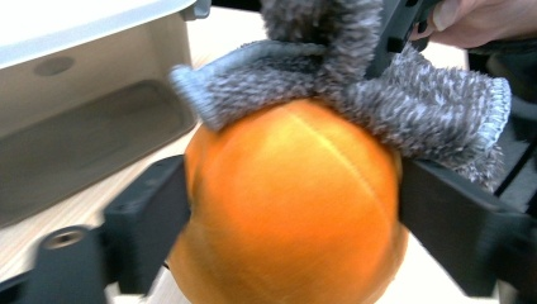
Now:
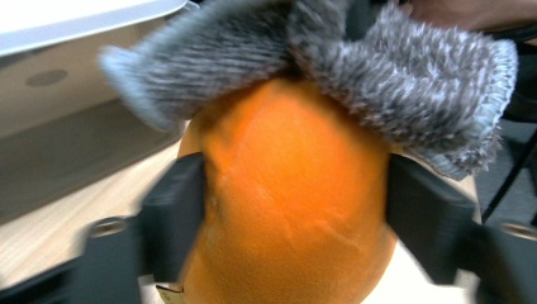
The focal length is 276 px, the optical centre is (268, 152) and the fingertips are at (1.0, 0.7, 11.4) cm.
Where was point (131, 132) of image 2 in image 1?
[146, 122]
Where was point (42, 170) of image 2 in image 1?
[63, 162]
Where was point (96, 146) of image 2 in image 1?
[114, 136]
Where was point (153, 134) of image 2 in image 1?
[169, 124]
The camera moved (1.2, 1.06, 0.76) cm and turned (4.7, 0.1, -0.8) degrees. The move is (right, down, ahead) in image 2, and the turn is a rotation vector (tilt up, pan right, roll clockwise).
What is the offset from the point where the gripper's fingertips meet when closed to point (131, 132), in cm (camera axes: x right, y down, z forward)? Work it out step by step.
Same point in image 1: (146, 122)
Lens distortion: small
Corrected for the turn = (146, 122) rotated by (-4.7, -0.1, 0.8) degrees = (146, 143)
Disparity in x = 146 - 131 = 15 px
Pixels from centre = 146 - 268 = -122 px
Depth = (focal length × move right - pixels from centre × move ahead) / disparity = (276 × 1.2 - (-122) × 0.76) / 15 = (331.2 - (-92.72)) / 15 = 423.92 / 15 = 28.3 cm
Right of the camera ≈ -14.2 cm
Down from the camera ≈ -2.1 cm
From the fingertips = (right, down, depth) - fingertips = (-14.2, -2.1, 28.3) - (1.0, 0.7, 11.4) = (-15.2, -2.8, 16.9) cm
Is that point where the fingertips would close? no
